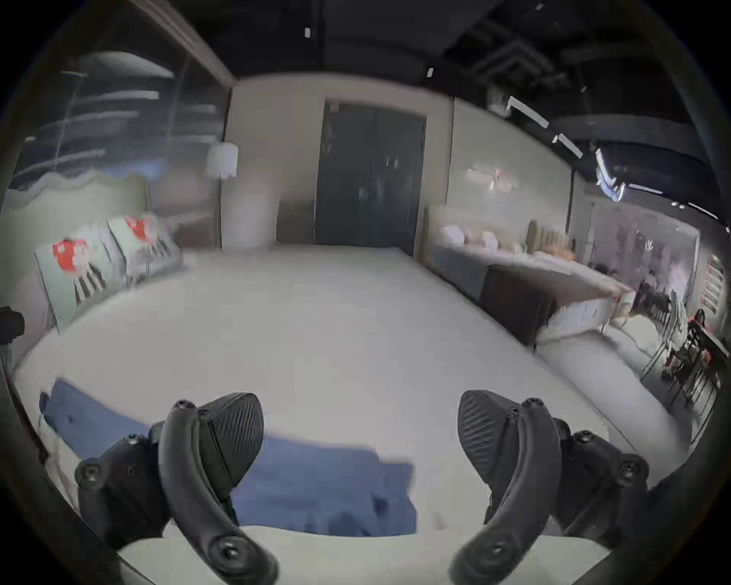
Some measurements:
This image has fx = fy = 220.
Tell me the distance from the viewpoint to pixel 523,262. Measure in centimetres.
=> 195.7
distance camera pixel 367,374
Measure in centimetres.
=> 36.8
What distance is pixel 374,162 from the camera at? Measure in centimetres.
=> 259.7
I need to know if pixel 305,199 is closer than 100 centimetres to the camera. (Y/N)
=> N
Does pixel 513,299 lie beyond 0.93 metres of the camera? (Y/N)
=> Y
